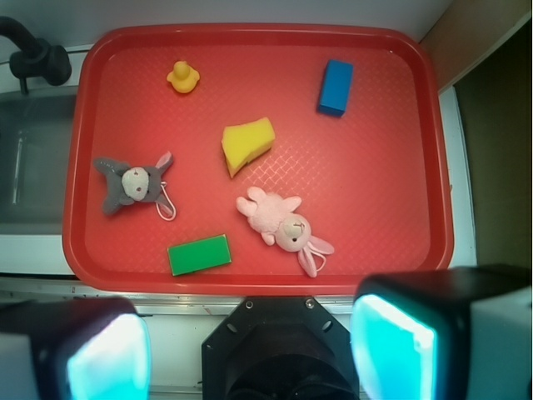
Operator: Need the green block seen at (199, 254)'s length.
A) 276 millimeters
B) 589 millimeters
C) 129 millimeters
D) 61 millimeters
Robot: D
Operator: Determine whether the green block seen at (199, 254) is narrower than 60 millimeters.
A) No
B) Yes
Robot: B
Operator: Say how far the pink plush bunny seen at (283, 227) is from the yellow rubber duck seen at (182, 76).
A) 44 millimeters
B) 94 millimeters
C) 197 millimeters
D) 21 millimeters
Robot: C
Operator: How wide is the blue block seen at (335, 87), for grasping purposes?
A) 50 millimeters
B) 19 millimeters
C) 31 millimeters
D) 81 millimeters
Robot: C
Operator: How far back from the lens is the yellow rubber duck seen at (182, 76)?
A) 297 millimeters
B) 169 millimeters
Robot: A
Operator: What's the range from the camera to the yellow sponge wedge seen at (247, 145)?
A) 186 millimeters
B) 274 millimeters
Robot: B
